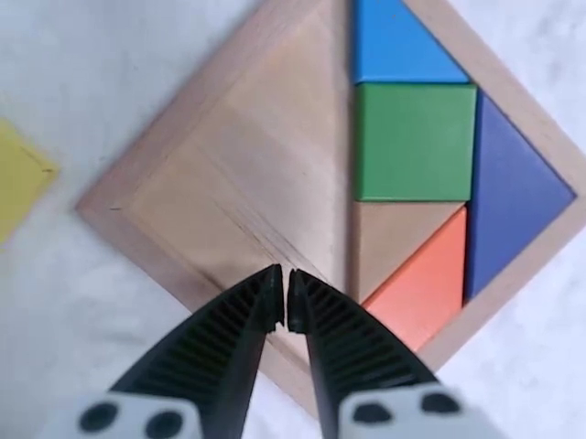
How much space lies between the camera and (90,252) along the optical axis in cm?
13.2

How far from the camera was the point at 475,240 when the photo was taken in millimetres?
131

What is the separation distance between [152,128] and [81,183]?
29 mm

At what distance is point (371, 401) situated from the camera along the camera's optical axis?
7.5 centimetres

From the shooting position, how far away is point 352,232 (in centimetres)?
13.2

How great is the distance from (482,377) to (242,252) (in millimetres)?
96

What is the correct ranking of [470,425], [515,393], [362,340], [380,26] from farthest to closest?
[515,393] → [380,26] → [362,340] → [470,425]

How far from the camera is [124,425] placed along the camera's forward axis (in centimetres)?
7.0

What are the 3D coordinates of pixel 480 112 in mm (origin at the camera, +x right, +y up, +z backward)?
(54, 32, -126)

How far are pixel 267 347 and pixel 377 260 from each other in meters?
0.05

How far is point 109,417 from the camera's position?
72mm

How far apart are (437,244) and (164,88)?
0.320 feet

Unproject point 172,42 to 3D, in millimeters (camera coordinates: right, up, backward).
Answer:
(-39, 54, -125)

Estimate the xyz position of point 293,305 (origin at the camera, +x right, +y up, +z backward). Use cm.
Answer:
(-0.3, -2.4, -11.7)

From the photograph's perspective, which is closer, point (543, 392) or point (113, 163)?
point (113, 163)

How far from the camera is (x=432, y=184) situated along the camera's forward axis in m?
0.13

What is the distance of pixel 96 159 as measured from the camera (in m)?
0.13

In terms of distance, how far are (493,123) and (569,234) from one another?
4.5 cm

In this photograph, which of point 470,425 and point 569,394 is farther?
point 569,394

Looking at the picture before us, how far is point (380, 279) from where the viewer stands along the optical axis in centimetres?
13.1

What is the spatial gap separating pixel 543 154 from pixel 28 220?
161 mm

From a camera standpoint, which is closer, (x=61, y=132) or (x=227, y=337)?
(x=227, y=337)

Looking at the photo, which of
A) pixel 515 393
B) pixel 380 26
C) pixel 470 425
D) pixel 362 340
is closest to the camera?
pixel 470 425
